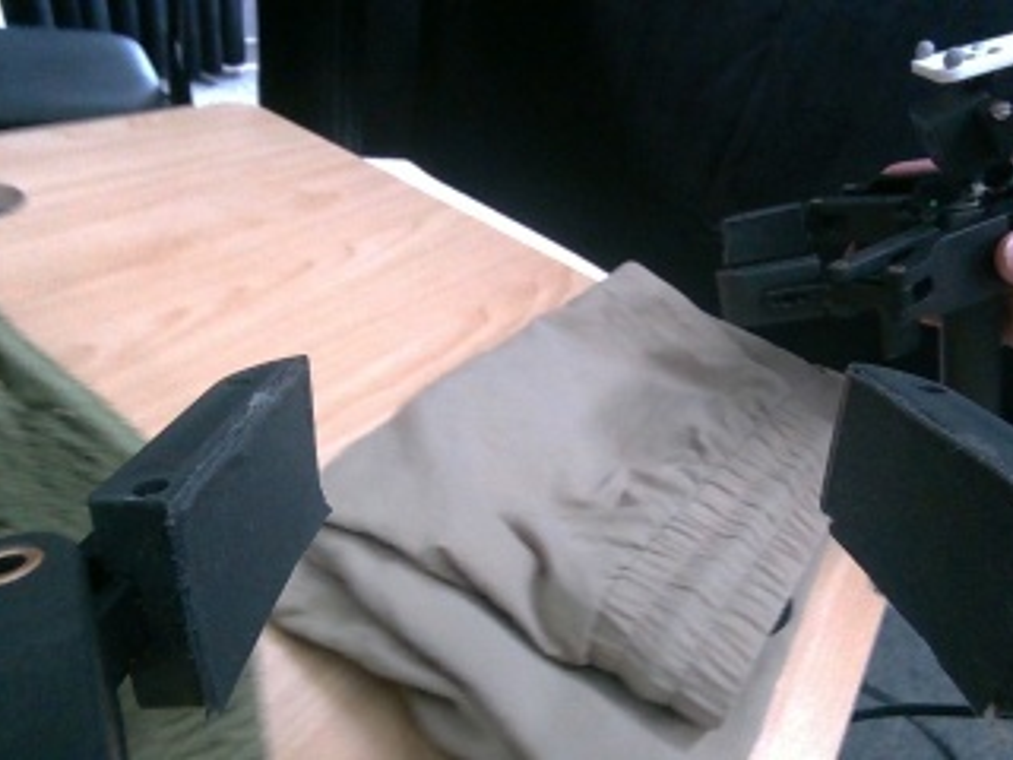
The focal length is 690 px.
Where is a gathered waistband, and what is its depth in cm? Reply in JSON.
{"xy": [701, 549], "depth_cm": 24.7}
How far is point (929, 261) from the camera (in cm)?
25.2
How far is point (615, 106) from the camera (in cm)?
122.6
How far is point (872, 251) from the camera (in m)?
0.265
